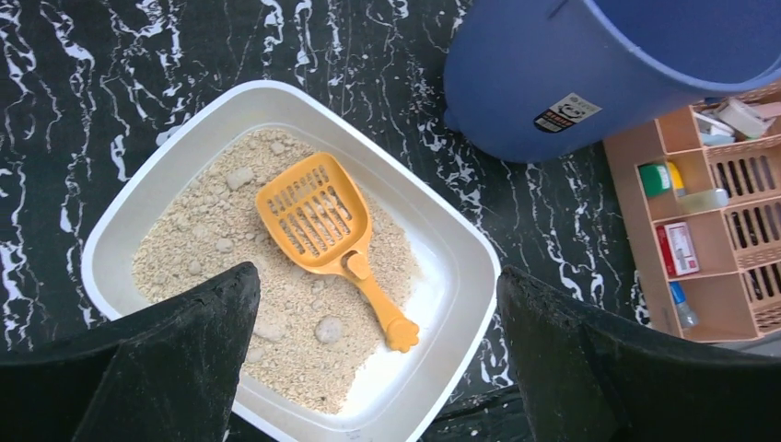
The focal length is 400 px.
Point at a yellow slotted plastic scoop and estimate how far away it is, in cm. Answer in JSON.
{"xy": [313, 211], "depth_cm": 44.5}
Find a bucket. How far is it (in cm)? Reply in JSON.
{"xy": [567, 69], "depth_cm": 31.0}
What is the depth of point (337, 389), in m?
0.437
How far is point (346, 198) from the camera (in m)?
0.454
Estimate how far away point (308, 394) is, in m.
0.425
